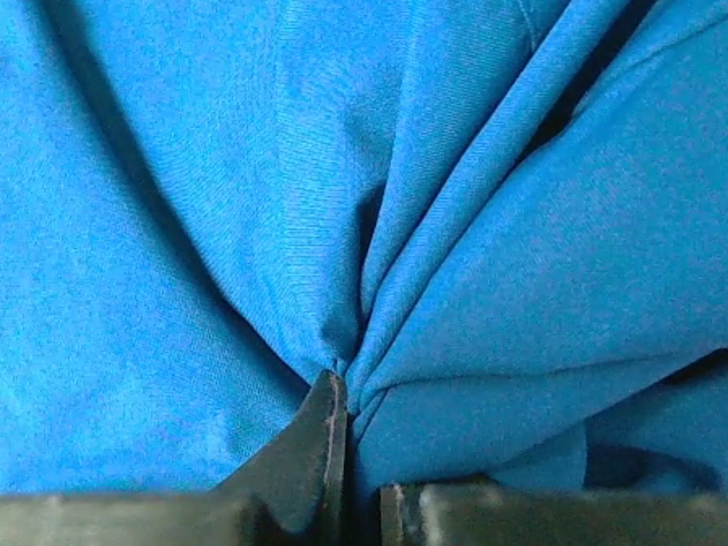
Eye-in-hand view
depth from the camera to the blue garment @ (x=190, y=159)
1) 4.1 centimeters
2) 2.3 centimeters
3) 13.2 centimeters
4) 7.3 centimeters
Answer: 3)
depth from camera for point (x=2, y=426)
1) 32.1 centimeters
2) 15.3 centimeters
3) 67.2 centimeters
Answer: 2)
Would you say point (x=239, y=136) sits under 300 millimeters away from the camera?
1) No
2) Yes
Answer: 2)
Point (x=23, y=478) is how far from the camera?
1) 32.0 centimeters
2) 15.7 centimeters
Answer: 2)
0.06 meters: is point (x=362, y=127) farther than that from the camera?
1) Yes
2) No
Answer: 1)
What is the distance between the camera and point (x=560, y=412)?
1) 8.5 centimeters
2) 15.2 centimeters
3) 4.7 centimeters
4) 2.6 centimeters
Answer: 1)
